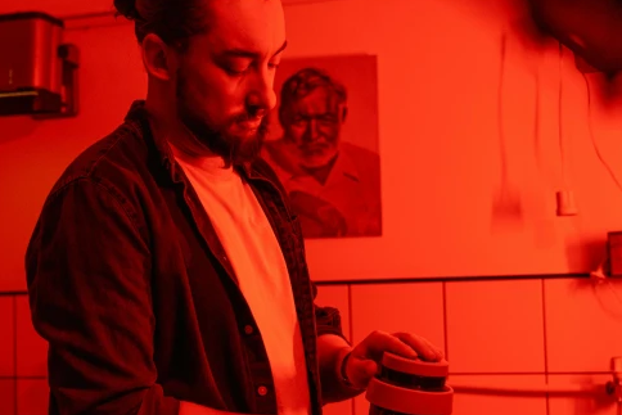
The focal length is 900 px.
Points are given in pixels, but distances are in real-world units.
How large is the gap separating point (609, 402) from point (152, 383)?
1425 mm

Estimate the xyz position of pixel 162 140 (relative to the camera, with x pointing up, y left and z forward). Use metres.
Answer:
(0.07, 0.15, 0.91)

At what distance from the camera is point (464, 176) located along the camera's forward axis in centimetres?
205

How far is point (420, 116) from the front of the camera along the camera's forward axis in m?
2.08

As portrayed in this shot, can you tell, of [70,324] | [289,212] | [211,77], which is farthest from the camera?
[289,212]

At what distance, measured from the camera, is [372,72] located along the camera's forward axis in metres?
2.11

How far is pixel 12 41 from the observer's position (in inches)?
83.0

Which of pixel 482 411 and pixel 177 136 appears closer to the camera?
pixel 177 136

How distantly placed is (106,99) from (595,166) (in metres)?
1.17

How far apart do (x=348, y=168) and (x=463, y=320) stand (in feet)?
1.41

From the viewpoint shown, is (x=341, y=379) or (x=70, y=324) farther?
(x=341, y=379)

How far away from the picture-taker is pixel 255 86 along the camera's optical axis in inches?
34.7

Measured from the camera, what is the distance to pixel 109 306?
734 mm

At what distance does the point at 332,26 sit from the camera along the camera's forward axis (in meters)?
2.14

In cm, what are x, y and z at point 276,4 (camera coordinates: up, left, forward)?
(20, 3, 91)

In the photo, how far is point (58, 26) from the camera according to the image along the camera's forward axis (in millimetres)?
2180

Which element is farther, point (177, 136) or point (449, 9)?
point (449, 9)

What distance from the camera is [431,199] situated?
2.06 metres

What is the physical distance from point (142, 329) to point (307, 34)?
59.2 inches

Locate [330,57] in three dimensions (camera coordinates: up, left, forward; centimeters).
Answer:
(35, -5, 213)

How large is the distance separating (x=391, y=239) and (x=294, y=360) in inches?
45.9

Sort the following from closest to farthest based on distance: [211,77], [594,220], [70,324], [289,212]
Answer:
1. [70,324]
2. [211,77]
3. [289,212]
4. [594,220]

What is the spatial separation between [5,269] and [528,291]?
1276mm
